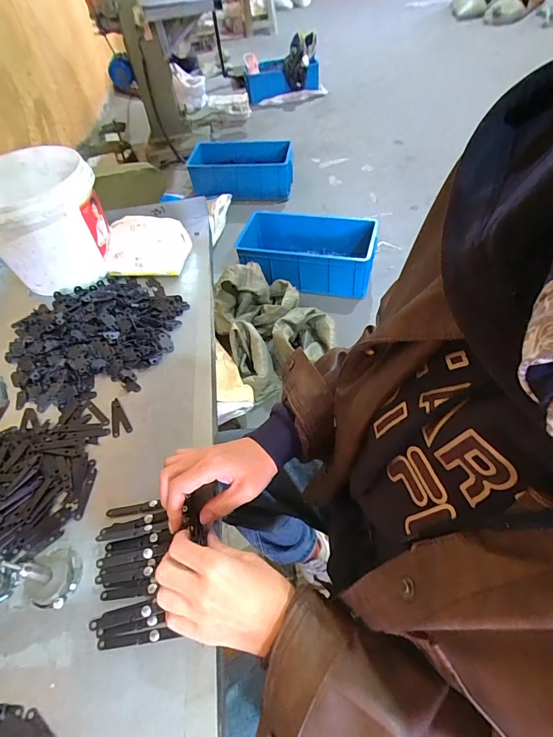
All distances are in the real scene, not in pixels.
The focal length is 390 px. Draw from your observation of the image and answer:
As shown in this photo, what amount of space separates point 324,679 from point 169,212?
2.292 feet

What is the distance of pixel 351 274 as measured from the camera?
1649 millimetres

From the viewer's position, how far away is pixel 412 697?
0.25 m

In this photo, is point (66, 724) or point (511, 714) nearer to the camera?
point (511, 714)

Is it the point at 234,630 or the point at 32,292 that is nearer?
the point at 234,630

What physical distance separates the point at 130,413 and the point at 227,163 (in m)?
2.21

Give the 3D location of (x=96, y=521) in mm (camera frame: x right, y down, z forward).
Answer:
(-181, 155, 389)

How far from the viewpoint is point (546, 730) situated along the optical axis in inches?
6.61

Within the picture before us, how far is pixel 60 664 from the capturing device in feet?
1.05

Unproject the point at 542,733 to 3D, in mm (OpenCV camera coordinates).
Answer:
(118, 162, 171)

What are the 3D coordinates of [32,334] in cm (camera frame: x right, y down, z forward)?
(-35.4, -4.9, 55.9)

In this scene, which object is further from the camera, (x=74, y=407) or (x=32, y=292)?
(x=32, y=292)

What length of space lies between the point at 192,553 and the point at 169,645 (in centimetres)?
8.7

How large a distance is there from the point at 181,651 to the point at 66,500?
7.55 inches

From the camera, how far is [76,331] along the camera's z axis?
54.2cm

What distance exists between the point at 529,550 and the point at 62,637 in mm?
367

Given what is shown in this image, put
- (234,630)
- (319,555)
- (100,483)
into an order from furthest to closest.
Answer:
(319,555), (100,483), (234,630)

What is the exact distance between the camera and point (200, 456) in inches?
14.18

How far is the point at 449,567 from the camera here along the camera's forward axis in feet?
0.66

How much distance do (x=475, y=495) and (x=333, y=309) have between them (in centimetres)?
154.8

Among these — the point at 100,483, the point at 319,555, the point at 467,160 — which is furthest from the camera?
the point at 319,555

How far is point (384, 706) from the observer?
247 millimetres

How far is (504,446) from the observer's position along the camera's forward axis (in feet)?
0.62
